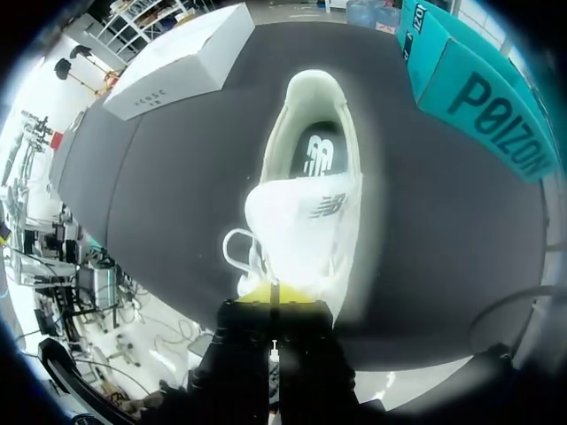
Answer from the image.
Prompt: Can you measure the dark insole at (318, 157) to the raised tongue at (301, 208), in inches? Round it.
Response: 4 inches

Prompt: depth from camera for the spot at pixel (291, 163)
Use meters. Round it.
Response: 0.19 meters

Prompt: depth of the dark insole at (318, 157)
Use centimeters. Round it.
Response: 18 centimeters

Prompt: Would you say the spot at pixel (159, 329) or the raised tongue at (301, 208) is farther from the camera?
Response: the spot at pixel (159, 329)

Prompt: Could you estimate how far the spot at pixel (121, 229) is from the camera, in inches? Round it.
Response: 12 inches

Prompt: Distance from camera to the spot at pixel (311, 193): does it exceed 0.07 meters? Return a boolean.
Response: true

